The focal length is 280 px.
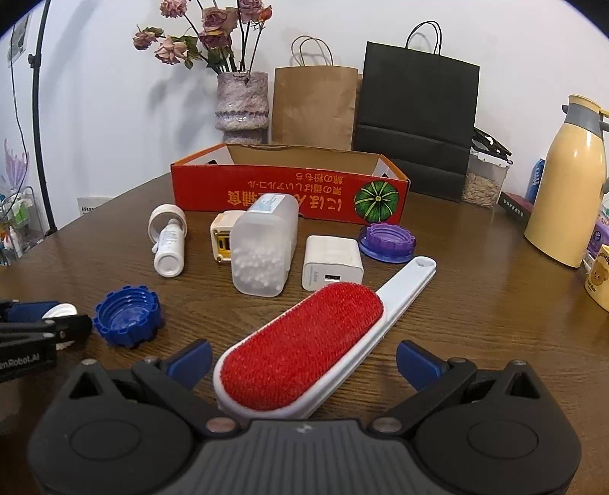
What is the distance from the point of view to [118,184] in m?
0.879

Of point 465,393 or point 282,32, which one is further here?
point 282,32

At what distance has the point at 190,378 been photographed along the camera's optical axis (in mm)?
106

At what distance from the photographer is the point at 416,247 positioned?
33.6 centimetres

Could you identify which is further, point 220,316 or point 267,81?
point 267,81

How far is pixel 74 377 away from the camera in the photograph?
0.200 ft

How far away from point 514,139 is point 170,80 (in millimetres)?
1000

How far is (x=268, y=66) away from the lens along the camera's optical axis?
1.919 feet

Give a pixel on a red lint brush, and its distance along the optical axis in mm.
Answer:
(305,343), 154 mm

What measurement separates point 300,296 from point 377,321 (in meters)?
0.079

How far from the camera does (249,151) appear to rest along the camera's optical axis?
54.1cm

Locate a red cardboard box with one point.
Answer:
(289, 190)

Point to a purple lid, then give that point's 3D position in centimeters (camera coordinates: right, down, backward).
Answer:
(387, 242), at (8.5, -3.4, -28.6)

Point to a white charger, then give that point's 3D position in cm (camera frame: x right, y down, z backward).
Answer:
[332,263], at (2.2, -1.0, -23.1)

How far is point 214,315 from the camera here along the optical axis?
208mm

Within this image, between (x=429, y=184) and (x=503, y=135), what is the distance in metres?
0.294

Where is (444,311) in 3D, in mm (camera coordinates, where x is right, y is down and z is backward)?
(125, 32, -232)

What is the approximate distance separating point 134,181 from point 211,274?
2.885 ft

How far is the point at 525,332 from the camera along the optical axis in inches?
8.17

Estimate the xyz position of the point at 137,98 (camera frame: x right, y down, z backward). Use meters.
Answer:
(-0.562, -0.592, -0.684)

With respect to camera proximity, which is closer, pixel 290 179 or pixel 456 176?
pixel 290 179
